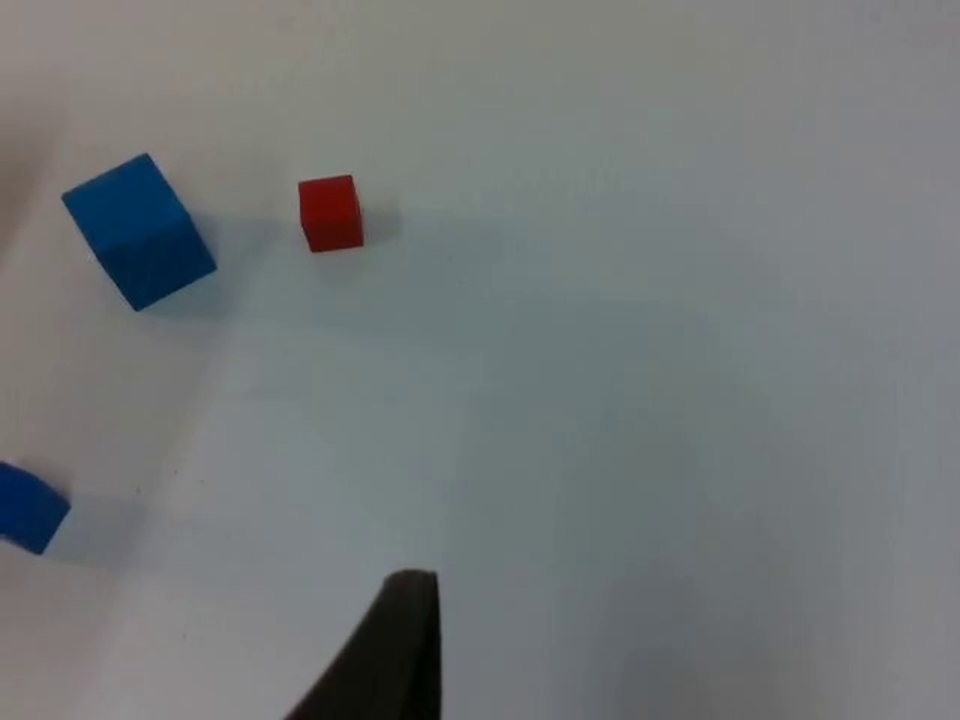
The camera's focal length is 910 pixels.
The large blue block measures 4.9 cm across.
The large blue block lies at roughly 45.6 cm from the camera.
